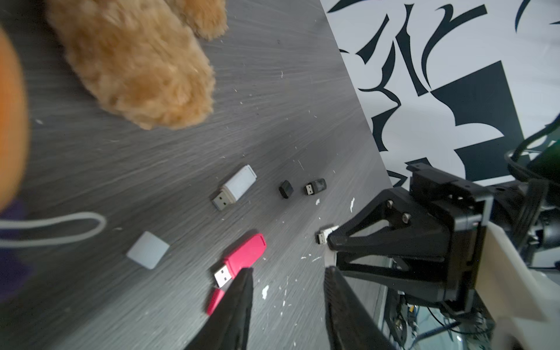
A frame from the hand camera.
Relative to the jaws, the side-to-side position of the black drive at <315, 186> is 4.4 centimeters right.
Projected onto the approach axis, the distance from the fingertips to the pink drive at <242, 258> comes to 5.8 centimeters.
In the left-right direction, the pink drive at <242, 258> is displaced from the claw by 3.7 centimeters left.
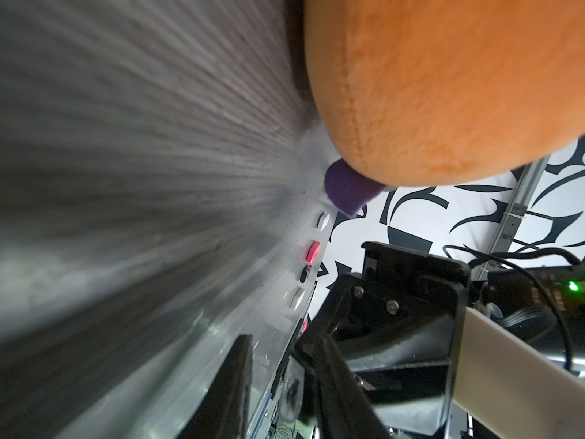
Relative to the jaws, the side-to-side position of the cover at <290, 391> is 0.5 centimeters right.
